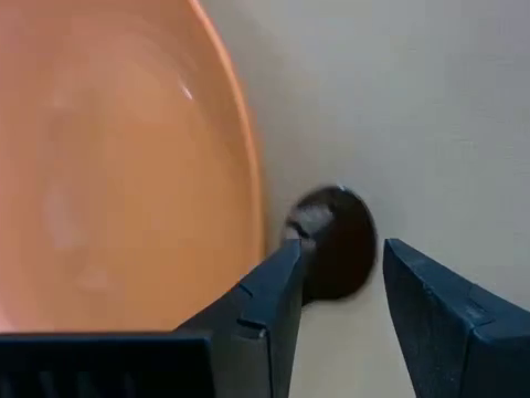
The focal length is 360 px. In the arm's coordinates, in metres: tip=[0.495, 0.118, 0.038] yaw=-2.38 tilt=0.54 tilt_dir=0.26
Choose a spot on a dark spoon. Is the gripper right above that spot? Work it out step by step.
Dark spoon: pixel (337, 257)
Where the gripper would land: (384, 238)
Error right in the image ≈ -0.015 m
Error up in the image ≈ -0.007 m
Image right, in the arm's axes = (cos(yaw), sin(yaw)) = (cos(-2.38), sin(-2.38)) = (-0.724, -0.690)
Image up, in the arm's axes = (-sin(yaw), cos(yaw)) = (0.690, -0.724)
Move = error right * image right + error up * image up = -0.015 * (-0.724, -0.690) + (-0.007) * (0.690, -0.724) = (0.006, 0.015) m
Goal = tip + move = (0.495, 0.118) + (0.006, 0.015) = (0.501, 0.133) m
Length of the move = sqrt(0.006^2 + 0.015^2) = 0.016 m
Lined up (within 0.02 m)? 0.016 < 0.02, so yes
